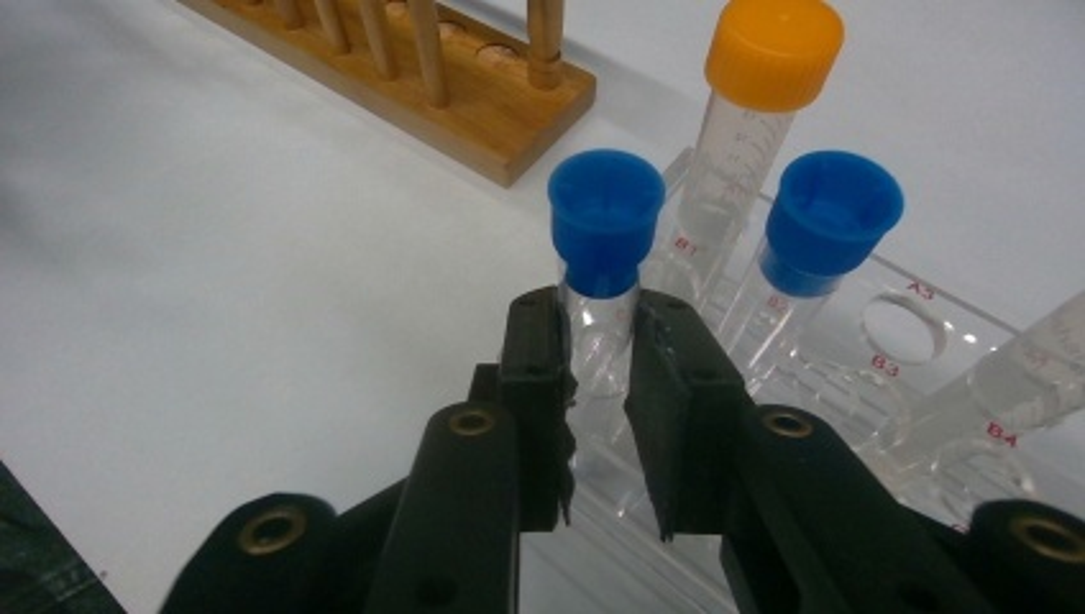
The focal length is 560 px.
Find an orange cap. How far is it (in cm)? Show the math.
Position in the image: (779, 39)
Edge pixels: (707, 56), (835, 56)
Span in pixels = 835 - 707 = 128 px
Physical span ≈ 2.1 cm
Distance = focal length * physical span / span in pixels = 560 * 2.1 / 128 = 9.2 cm
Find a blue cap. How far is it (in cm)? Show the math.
Position in the image: (607, 188)
Edge pixels: (606, 152), (606, 298)
Span in pixels = 298 - 152 = 146 px
Physical span ≈ 1.9 cm
Distance = focal length * physical span / span in pixels = 560 * 1.9 / 146 = 7.3 cm
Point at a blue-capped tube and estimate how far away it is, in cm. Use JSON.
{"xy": [838, 205], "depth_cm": 7.9}
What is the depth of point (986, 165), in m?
0.247
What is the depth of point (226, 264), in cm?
20.9
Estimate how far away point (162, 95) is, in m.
0.256
